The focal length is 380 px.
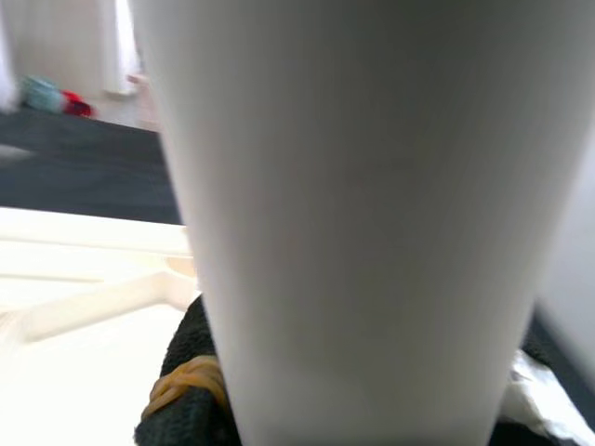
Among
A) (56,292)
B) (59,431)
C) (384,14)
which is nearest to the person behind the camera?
(384,14)

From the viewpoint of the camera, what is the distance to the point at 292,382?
0.062 m

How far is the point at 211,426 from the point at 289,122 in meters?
0.054

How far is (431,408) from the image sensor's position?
0.204 ft

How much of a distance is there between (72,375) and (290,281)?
24.4 centimetres

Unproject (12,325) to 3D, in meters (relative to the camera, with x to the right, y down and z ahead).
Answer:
(-0.186, 0.068, 0.243)

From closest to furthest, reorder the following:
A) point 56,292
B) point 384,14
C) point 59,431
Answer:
point 384,14, point 59,431, point 56,292

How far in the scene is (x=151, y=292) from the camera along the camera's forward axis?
0.971ft

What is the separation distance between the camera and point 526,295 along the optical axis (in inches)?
2.31

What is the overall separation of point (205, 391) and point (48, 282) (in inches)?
10.93

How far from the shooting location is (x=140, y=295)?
0.955 feet

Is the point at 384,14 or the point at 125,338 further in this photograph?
the point at 125,338

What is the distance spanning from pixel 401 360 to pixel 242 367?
2.7 centimetres

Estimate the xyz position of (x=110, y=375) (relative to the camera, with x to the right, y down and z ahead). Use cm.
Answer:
(-12.1, 9.9, 23.8)

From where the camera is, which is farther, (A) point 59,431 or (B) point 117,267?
(B) point 117,267

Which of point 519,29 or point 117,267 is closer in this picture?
point 519,29

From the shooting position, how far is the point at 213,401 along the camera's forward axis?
67mm

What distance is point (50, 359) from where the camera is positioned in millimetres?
240

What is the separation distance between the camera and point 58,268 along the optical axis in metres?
0.306

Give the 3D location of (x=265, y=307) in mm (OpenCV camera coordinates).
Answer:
(-5, 13, 57)

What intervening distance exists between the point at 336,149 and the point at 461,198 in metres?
0.017

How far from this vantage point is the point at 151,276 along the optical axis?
29.6 centimetres

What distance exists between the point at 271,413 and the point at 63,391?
0.216 metres
